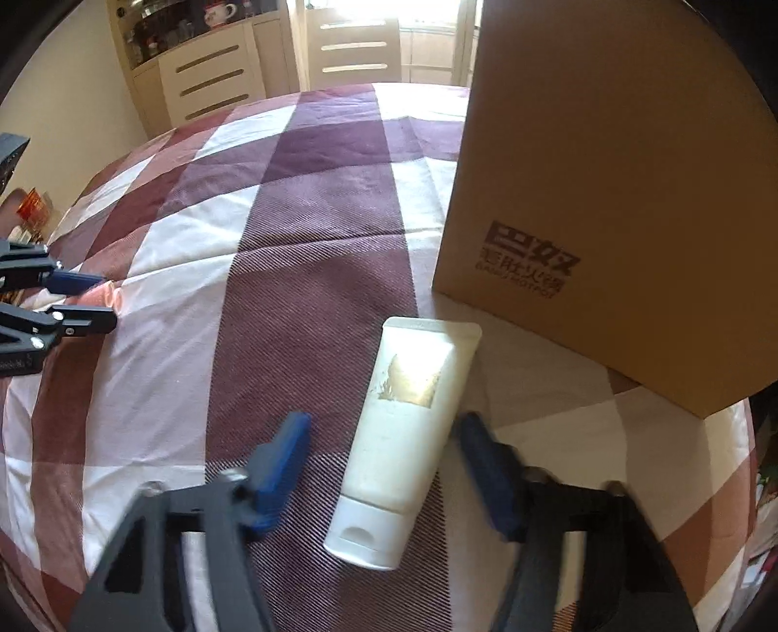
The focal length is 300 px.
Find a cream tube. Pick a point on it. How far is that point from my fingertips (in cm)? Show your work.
Where the fingertips would meet: at (385, 417), depth ≈ 12.9 cm
Cream tube: at (422, 363), depth ≈ 12.5 cm
Forward = object depth - fingertip depth = 12.5 - 12.9 = -0.4 cm
Right of the fingertips ≈ 1.6 cm
Down from the fingertips ≈ -2.5 cm
Total distance = sqrt(forward^2 + right^2 + down^2) = sqrt((-0.4)^2 + 1.6^2 + (-2.5)^2) = 3.0 cm
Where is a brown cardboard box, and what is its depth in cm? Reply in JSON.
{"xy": [611, 220], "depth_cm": 7.8}
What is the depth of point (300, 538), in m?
0.11
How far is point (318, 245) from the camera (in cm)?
18.8
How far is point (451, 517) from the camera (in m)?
0.12
